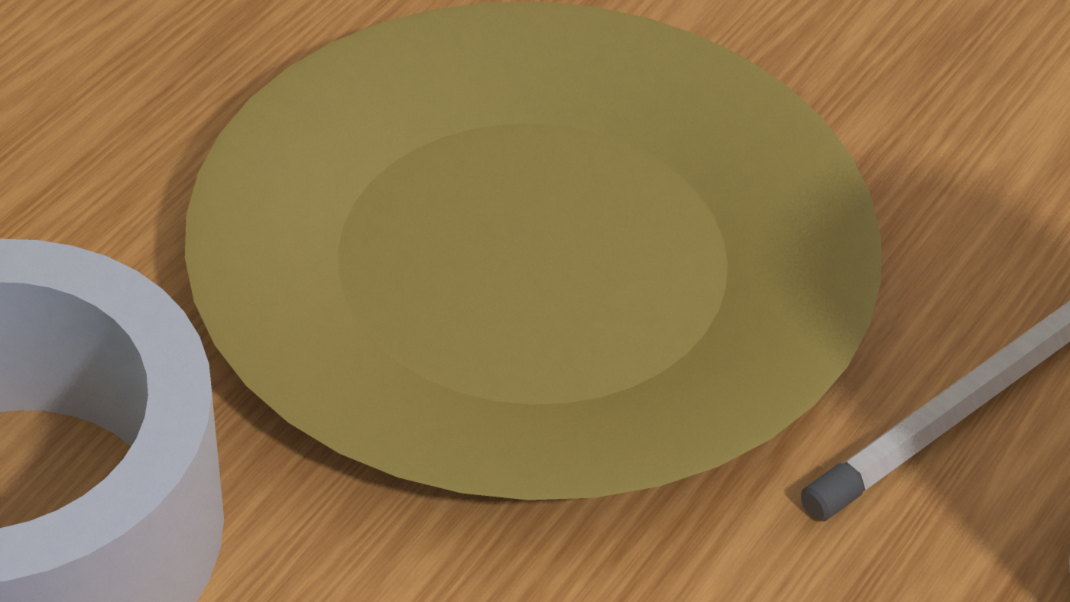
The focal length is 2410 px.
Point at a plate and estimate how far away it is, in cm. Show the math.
Position in the image: (533, 250)
Opposite edges: (185, 250), (880, 250)
Span in pixels = 880 - 185 = 695 px
Physical span: about 18.6 cm
Depth = focal length * physical span / span in pixels = 2410 * 18.6 / 695 = 64.5 cm
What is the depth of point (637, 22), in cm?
70.9
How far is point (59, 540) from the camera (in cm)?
53.3
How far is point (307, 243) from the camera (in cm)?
65.4
